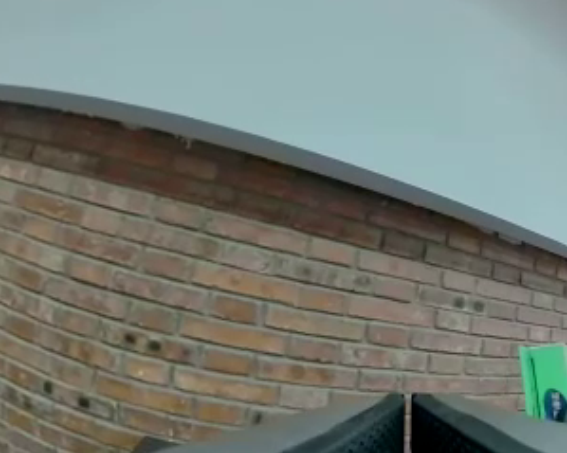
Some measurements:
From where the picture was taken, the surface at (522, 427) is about 1.8 in away.
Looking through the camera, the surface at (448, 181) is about 22.4 in away.
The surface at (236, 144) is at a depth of 25.5 in.
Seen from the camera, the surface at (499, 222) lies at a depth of 22.8 in.
